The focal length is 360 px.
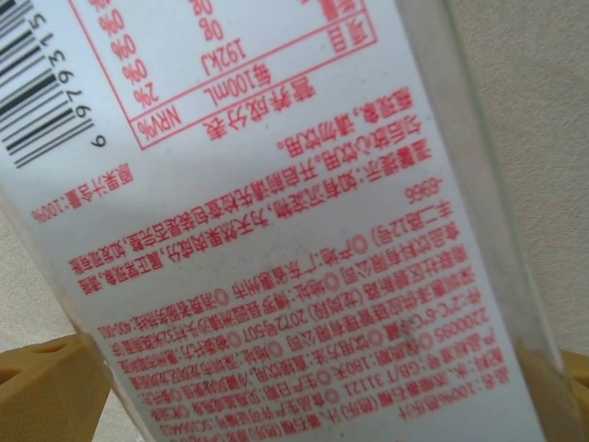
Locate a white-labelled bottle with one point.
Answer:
(276,230)

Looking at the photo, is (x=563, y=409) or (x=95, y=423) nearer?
(x=563, y=409)

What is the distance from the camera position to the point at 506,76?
2.96 inches

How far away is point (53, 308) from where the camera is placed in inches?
3.90

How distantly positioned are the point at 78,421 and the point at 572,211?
0.394ft

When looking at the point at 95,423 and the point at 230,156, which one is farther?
the point at 95,423

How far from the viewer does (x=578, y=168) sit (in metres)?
0.08

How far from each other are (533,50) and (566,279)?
52 mm

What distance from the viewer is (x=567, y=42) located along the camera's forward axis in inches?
2.86

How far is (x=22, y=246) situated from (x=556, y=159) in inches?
5.29

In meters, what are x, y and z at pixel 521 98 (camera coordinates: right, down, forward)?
(0.048, -0.025, 0.076)

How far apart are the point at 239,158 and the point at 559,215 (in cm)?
7.2

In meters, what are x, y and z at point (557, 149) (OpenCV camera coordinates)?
(0.057, -0.015, 0.077)

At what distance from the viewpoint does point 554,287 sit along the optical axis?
0.277 ft

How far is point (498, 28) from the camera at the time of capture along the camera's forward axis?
2.88 inches

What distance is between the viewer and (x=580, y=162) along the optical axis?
7.7cm

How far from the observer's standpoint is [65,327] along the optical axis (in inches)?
4.05

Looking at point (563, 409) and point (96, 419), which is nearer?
point (563, 409)
